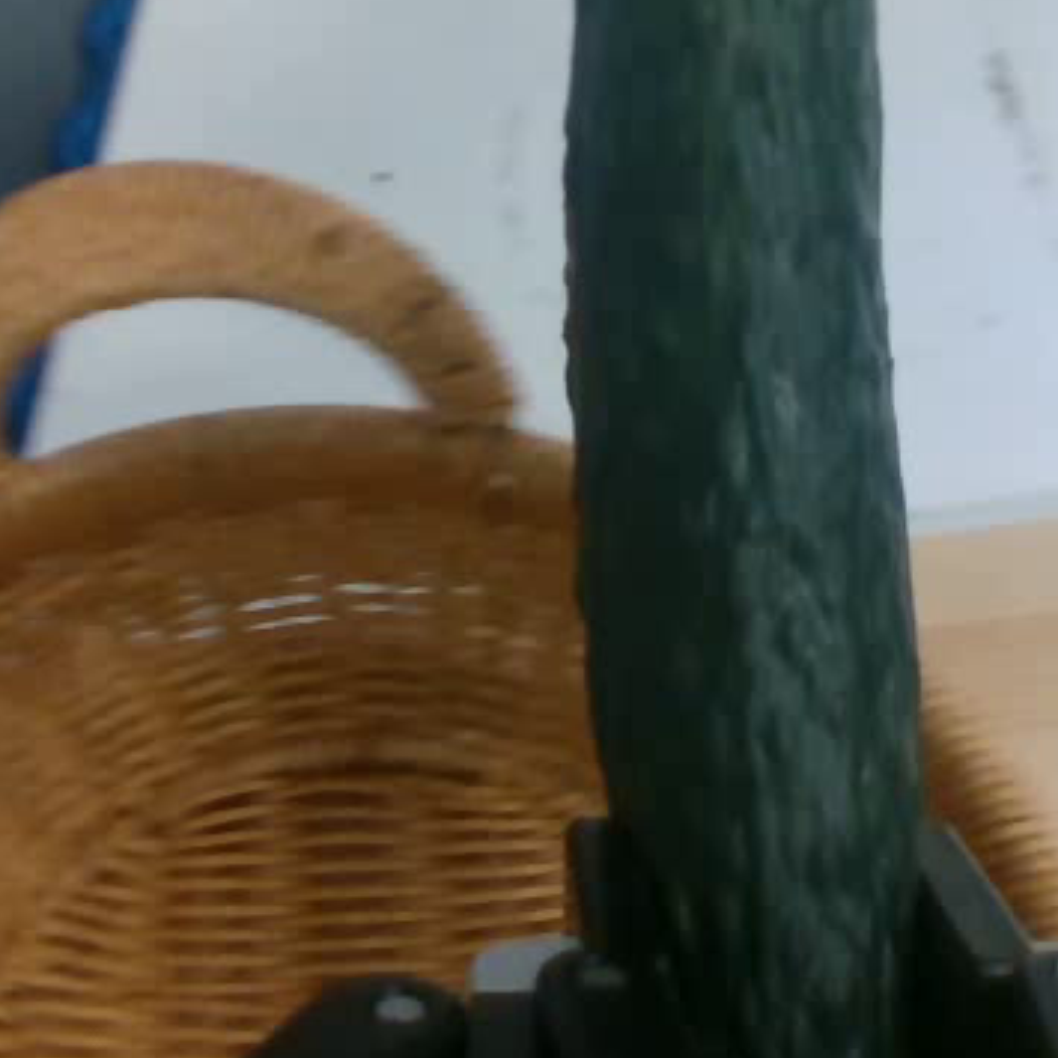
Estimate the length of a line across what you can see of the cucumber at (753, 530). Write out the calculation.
Physical size ≈ 2.7 cm
Endpoints: (582, 542), (904, 521)
Size in the image = √((904 − 582)² + (542 − 521)²) = 323 px
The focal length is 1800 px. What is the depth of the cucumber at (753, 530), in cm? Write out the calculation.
Depth = focal length × physical size ÷ size in the image = 1800 × 2.7 ÷ 323 = 15.0 cm
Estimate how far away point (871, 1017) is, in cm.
14.5
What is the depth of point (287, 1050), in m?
0.13
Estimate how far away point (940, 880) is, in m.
0.15
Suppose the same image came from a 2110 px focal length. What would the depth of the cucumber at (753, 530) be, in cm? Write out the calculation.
Depth = focal length × physical size ÷ size in the image = 2110 × 2.7 ÷ 323 = 17.6 cm
